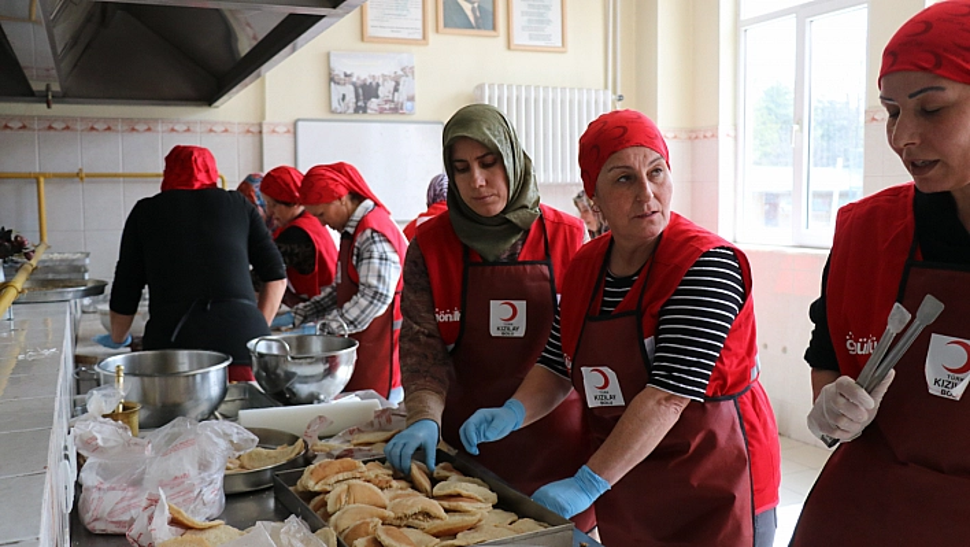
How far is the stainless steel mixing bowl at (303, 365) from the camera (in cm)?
231.6
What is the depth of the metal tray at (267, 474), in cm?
172.8
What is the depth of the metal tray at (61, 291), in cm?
303.7
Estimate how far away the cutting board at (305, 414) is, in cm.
213.9
